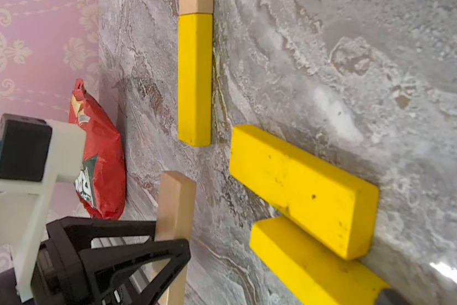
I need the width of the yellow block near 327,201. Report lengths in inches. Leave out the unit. 1.2
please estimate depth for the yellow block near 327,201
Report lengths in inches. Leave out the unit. 6.5
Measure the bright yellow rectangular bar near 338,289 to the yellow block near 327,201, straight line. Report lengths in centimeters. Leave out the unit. 3.3
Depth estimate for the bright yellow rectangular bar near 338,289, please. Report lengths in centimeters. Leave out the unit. 15.0
